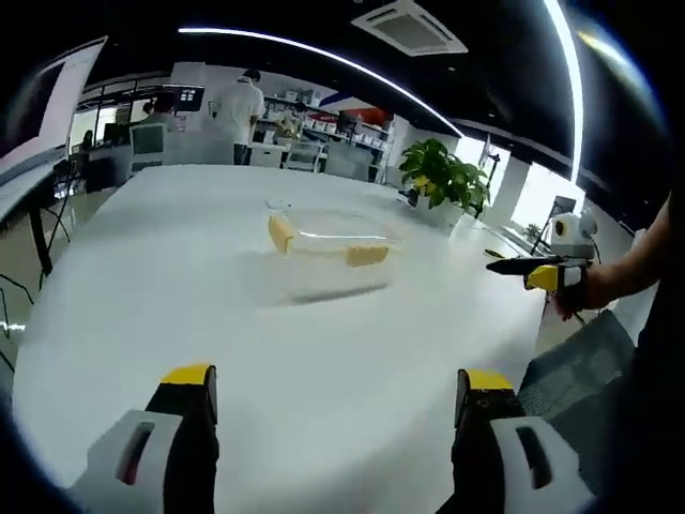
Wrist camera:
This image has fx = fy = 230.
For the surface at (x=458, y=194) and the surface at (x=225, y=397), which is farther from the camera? The surface at (x=458, y=194)
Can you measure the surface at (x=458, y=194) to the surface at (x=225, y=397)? 86.4 cm
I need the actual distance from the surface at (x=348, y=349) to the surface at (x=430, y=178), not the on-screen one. 72.7 cm
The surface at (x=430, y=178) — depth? 73.1 cm
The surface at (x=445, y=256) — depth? 54.5 cm
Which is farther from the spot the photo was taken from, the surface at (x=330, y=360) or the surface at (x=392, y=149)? The surface at (x=392, y=149)
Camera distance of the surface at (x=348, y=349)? 21.6 cm
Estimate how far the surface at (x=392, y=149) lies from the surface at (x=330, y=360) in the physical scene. 673.2 cm
